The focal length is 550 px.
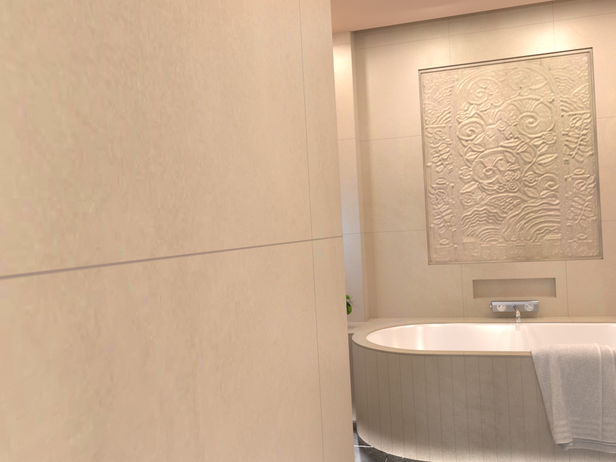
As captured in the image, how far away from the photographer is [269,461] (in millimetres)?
572

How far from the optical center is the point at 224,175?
1.64 ft

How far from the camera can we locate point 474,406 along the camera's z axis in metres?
2.66

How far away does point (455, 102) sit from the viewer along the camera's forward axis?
3.70m

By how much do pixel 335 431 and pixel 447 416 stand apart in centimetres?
205

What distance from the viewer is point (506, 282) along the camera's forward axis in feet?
12.0

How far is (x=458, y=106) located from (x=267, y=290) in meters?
3.40

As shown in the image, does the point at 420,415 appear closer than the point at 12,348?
No

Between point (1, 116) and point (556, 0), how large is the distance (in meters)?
3.92

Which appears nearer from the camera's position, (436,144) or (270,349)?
(270,349)

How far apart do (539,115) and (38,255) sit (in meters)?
3.74

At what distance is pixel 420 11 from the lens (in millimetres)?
3435

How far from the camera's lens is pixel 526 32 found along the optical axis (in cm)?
355

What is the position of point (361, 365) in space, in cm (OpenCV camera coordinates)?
(29, 74, 301)

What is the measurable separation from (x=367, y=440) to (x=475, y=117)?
2.16 m

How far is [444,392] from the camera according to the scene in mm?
2697

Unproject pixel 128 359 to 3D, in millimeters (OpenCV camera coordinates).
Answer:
(-113, 81, 346)

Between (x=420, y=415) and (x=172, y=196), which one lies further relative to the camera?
(x=420, y=415)

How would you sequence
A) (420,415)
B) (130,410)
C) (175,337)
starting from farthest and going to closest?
(420,415), (175,337), (130,410)

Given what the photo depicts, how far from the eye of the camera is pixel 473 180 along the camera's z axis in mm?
3680

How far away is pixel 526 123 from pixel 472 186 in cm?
52

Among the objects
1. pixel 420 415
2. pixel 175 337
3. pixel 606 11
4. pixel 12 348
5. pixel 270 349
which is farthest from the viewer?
pixel 606 11

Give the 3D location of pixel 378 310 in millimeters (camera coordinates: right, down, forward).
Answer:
(487, 555, 3842)
